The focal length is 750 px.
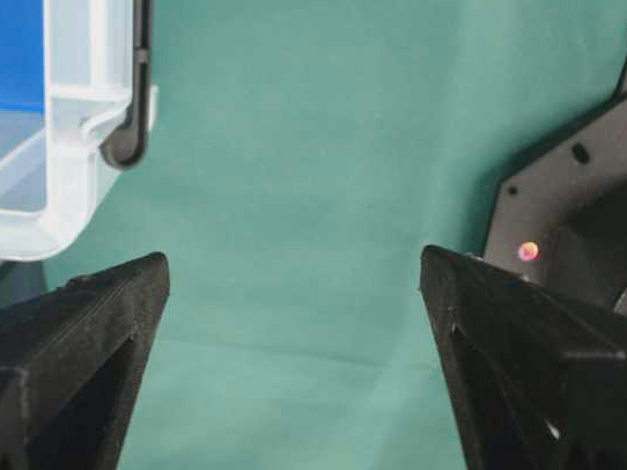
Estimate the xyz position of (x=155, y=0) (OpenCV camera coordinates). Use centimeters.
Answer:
(-8.1, -12.1, 38.6)

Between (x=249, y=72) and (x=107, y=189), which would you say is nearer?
(x=107, y=189)

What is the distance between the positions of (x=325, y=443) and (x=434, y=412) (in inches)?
2.84

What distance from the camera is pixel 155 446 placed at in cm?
47.9

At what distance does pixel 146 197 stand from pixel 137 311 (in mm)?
289

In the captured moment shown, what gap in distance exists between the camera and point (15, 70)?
14.94 inches

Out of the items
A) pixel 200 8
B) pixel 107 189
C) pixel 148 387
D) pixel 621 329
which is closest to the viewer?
pixel 621 329

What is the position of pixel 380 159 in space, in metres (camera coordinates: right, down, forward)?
(0.037, -0.042, 0.418)

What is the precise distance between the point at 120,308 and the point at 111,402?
0.65 inches

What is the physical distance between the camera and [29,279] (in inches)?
16.26

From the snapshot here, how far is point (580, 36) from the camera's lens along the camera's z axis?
397 millimetres

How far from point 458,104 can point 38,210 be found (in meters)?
0.232

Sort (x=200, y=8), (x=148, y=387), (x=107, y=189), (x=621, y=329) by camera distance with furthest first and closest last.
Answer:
(x=148, y=387) > (x=200, y=8) > (x=107, y=189) > (x=621, y=329)

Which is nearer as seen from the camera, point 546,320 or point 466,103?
point 546,320

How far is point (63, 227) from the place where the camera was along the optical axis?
0.260 meters

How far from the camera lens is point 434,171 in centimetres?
42.1

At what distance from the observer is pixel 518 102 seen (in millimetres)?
408

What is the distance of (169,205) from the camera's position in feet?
1.390

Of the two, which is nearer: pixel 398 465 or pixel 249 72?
pixel 249 72

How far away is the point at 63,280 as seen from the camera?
438mm

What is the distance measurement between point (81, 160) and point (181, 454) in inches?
11.15

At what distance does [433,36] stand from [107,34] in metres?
0.206

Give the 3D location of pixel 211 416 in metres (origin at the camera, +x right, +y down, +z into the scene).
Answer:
(-0.065, 0.114, 0.472)
